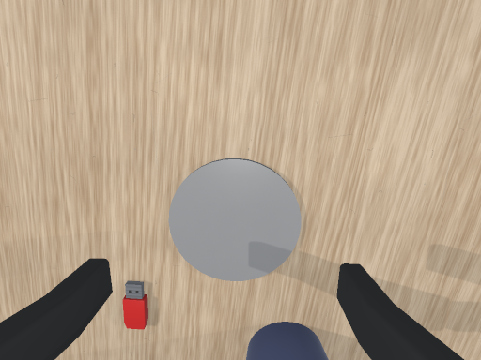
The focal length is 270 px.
Query: The coaster at (x=235, y=219): still ahead of the fingertips after they advance 8 cm in the direction they face?
1: No
2: Yes
Result: 1: No
